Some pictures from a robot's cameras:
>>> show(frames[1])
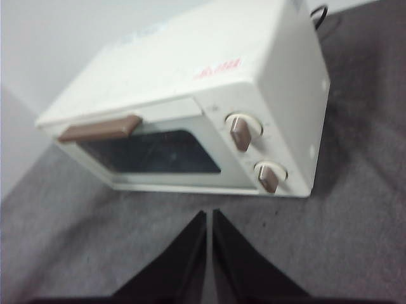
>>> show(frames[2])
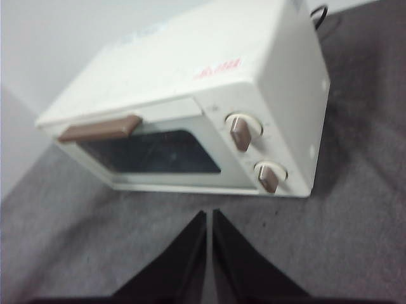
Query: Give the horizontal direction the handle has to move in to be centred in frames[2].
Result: right
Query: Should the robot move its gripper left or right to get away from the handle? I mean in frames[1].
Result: right
